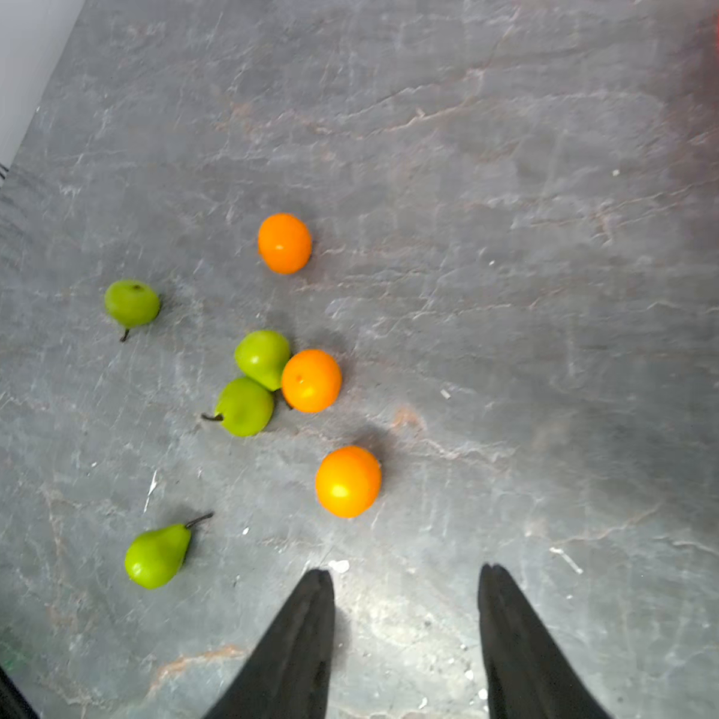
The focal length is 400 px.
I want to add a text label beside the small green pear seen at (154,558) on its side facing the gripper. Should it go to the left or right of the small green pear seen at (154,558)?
Right.
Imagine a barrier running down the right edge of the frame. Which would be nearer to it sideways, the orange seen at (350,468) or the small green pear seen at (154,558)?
The orange.
